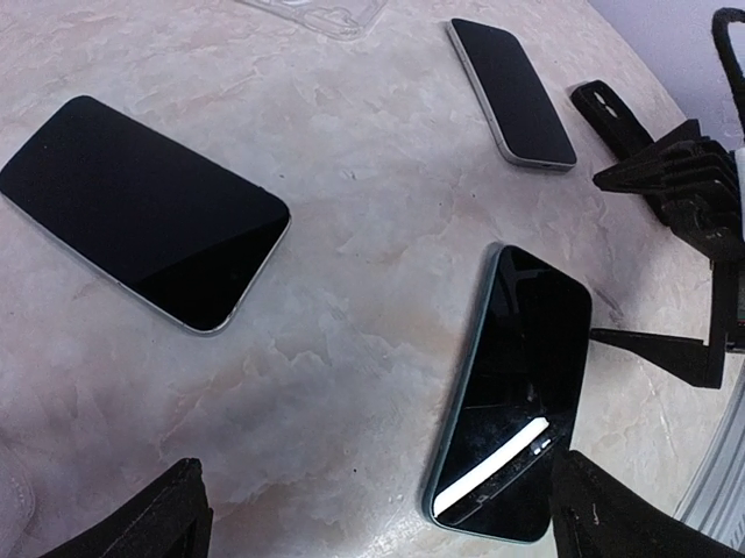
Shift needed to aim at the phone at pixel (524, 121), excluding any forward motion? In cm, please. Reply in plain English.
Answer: 10.6 cm right and 7.2 cm up in the gripper's own frame.
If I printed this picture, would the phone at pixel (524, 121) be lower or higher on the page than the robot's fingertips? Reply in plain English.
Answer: In the picture, the phone at pixel (524, 121) appears higher than the robot's fingertips.
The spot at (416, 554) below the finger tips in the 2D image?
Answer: Yes.
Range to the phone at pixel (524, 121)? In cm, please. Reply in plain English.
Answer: 26.3 cm, roughly.
